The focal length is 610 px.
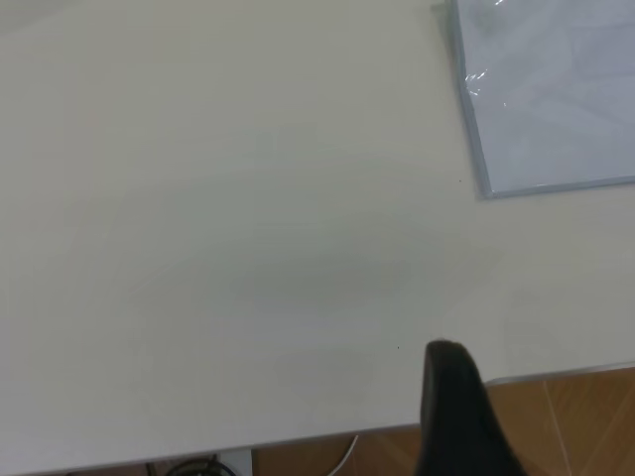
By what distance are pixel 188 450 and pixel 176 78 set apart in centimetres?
34.4

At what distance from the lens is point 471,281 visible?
50.3 centimetres

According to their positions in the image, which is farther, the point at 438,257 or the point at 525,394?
the point at 525,394

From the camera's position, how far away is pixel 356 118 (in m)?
0.57

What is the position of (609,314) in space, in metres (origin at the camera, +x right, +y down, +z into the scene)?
(0.227, 0.055, 0.488)

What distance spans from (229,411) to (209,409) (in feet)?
0.05

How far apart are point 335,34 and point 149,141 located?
0.21 metres

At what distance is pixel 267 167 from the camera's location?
55.0 centimetres

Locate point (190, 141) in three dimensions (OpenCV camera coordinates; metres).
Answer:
(-0.123, -0.096, 0.562)

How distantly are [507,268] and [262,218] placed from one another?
0.21 m

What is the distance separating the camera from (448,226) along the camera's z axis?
52.4cm

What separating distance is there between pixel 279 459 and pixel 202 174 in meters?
0.87

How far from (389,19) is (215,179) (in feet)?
0.80

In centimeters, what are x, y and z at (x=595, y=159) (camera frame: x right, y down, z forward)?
(23.9, -7.6, 54.1)

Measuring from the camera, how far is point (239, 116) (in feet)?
1.87

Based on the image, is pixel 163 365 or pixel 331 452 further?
pixel 331 452

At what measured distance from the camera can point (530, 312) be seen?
1.612ft

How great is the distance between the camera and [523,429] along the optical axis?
1246mm

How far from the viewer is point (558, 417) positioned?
125.6 centimetres

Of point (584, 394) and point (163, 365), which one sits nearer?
point (163, 365)

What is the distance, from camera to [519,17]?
0.60 meters
